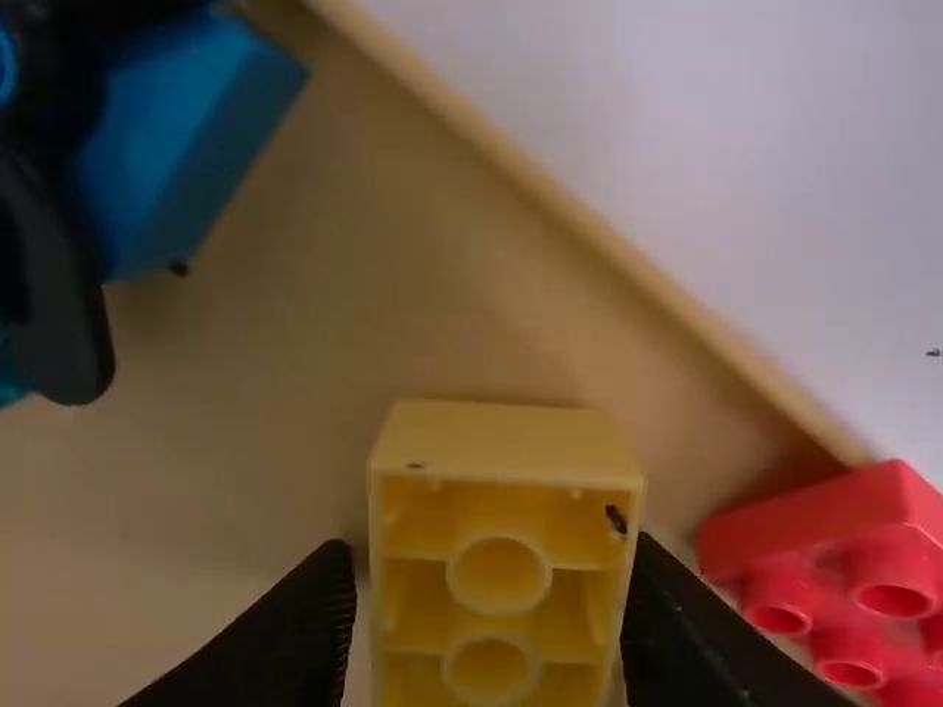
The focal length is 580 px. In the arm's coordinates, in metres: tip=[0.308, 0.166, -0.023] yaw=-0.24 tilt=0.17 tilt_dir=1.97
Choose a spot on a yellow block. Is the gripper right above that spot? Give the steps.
Yellow block: pixel (501, 441)
Spot straight below the gripper: (487, 567)
Gap right in the picture ≈ 0.003 m
Gap up in the picture ≈ 0.027 m
Picture right, in the arm's axes = (cos(yaw), sin(yaw)) = (cos(-0.24), sin(-0.24)) = (0.971, -0.238)
Picture up, in the arm's axes = (-sin(yaw), cos(yaw)) = (0.238, 0.971)
Move = gap right · picture right + gap up · picture up = 0.003 · (0.971, -0.238) + 0.027 · (0.238, 0.971) = (0.009, 0.026) m
Goal = tip + move = (0.308, 0.166) + (0.009, 0.026) = (0.317, 0.192) m
Distance to move = √(0.009² + 0.026²) = 0.028 m
Lined up (within 0.02 m)? 0.028 ≥ 0.02, so no
